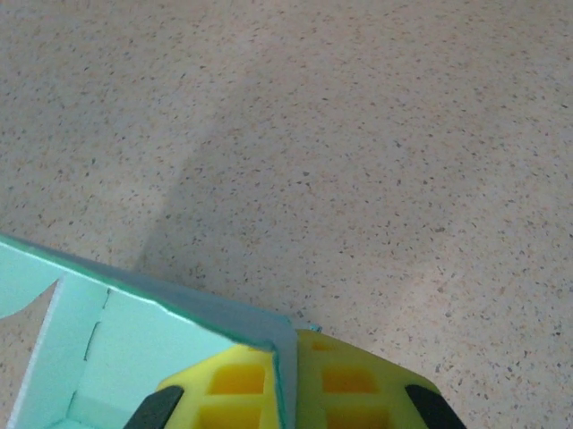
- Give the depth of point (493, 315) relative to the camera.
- It's roughly 0.242 metres from the lens.
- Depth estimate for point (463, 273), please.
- Around 0.251 metres.
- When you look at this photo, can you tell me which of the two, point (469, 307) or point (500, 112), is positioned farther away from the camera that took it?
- Point (500, 112) is farther.
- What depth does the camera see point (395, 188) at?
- Roughly 0.270 metres.
